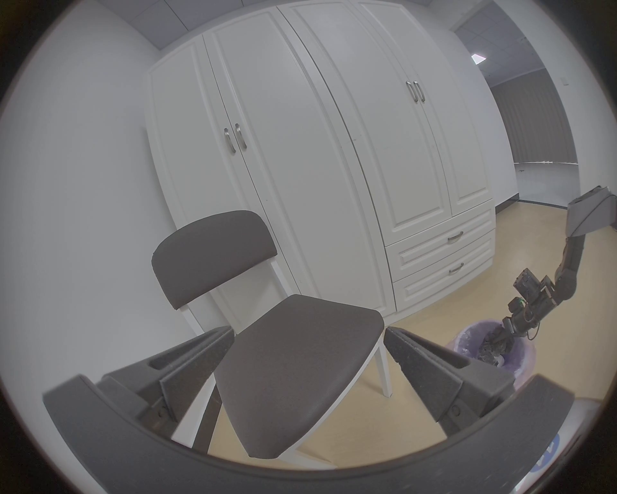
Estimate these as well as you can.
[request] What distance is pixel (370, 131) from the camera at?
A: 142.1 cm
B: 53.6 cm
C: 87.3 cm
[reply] B
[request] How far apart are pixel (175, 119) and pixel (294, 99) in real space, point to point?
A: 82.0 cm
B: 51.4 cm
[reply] B
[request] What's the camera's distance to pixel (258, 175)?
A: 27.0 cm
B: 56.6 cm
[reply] B
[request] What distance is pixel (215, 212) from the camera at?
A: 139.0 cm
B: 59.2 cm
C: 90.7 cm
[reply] B
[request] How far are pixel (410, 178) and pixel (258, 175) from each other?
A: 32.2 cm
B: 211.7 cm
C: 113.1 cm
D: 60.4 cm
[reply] D
